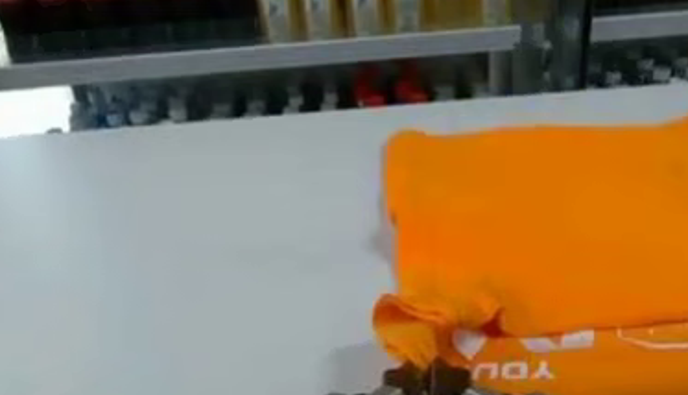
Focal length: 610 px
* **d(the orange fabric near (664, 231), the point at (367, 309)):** 17.3 cm
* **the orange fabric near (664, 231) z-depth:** 32.8 cm
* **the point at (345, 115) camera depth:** 53.0 cm
